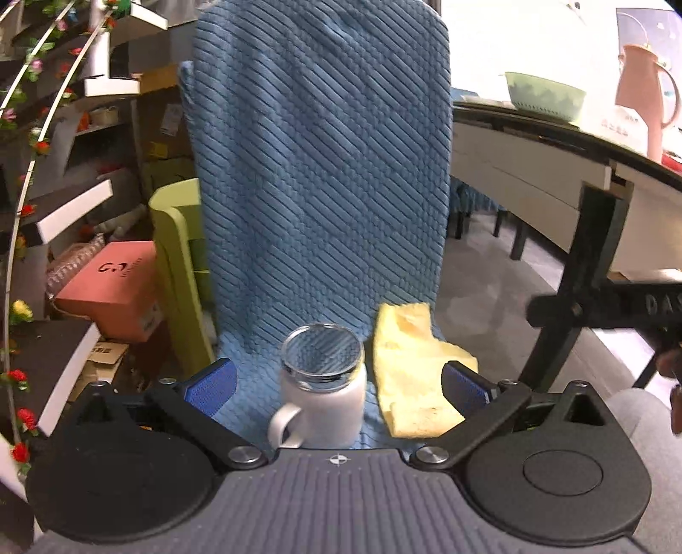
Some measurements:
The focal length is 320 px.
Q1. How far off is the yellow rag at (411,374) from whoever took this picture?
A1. 14.9 inches

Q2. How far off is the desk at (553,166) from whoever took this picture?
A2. 15.3 inches

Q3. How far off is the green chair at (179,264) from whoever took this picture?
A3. 20.5 inches

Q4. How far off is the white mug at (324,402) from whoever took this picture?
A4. 10.0 inches

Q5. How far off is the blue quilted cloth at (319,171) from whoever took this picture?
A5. 15.1 inches

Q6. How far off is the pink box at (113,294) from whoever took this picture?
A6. 24.2 inches

